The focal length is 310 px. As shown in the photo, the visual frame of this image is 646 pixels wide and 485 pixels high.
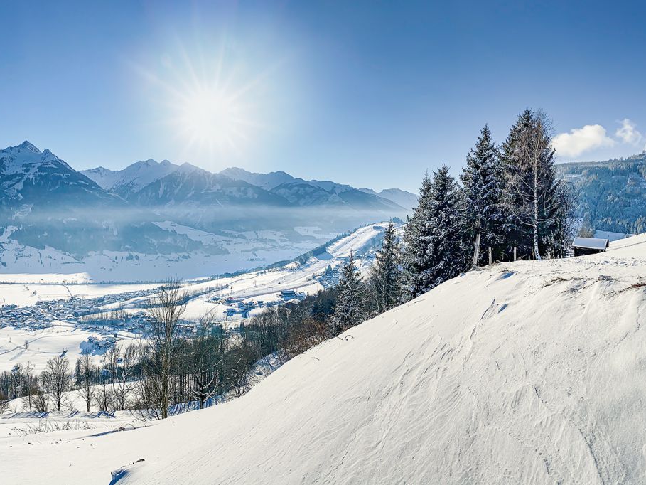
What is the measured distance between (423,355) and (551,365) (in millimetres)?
1706

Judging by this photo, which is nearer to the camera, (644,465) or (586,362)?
(644,465)

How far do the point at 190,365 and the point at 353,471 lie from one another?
4727 centimetres

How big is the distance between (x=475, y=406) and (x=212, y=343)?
51.6 m

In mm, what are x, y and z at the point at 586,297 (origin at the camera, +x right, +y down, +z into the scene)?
(3512, 737, 4017)

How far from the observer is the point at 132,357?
76041 millimetres

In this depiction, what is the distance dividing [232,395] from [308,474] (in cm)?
4385

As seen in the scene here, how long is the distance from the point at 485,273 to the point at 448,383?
18.4 feet

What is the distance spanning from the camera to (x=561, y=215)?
24914 millimetres

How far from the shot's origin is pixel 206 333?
51365 millimetres

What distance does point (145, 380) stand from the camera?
32.9 m

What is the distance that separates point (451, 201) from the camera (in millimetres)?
21849

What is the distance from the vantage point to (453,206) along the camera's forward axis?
21965mm

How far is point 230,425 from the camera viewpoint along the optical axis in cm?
602

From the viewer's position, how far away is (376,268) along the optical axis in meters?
32.0

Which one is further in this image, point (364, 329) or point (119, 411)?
point (119, 411)

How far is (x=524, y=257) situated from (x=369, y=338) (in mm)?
22400

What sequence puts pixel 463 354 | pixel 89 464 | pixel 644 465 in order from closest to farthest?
pixel 644 465 < pixel 463 354 < pixel 89 464

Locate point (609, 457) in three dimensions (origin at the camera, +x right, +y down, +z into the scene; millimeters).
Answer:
(2287, 1716, 2399)

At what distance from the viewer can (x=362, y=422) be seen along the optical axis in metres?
3.86

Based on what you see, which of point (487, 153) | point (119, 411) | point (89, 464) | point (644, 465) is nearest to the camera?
point (644, 465)

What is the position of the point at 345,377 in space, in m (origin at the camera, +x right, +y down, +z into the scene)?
(0.39, 2.29, 5.27)

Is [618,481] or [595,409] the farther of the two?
[595,409]
